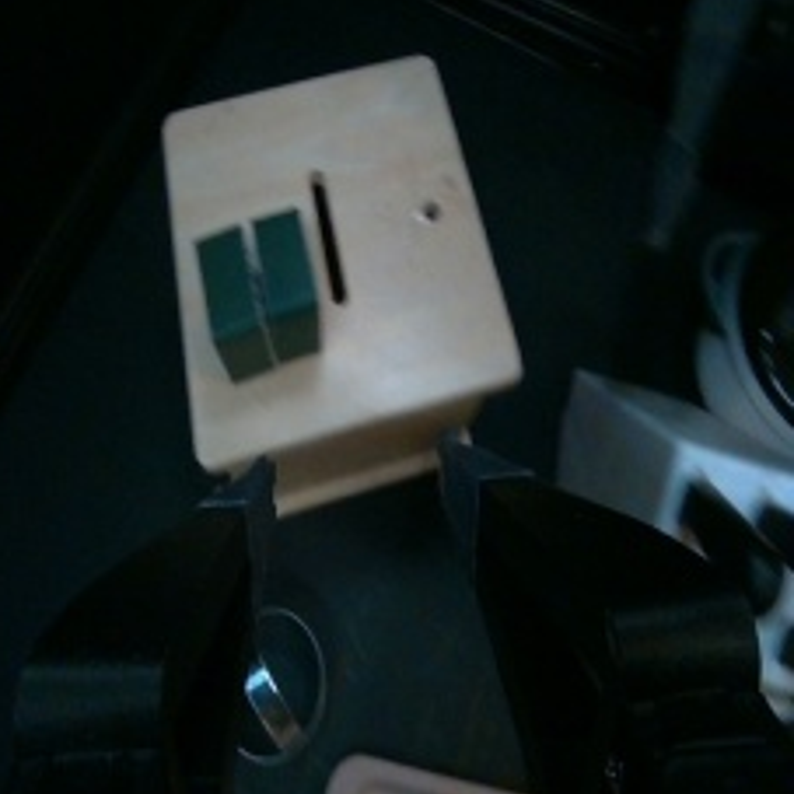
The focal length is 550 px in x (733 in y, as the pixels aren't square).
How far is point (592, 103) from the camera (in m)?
0.428
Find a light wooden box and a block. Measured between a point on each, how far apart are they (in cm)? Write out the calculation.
Light wooden box: at (421, 334), depth ≈ 25.5 cm
Block: at (232, 309), depth ≈ 21.8 cm
Difference across the image ≈ 8.0 cm
Depth difference = 25.5 - 21.8 = 3.7 cm
Straight-line distance = √(difference across the image² + depth difference²) = √(8.0² + 3.7²) = 8.8 cm
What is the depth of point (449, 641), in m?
0.328
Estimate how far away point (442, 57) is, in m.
0.441
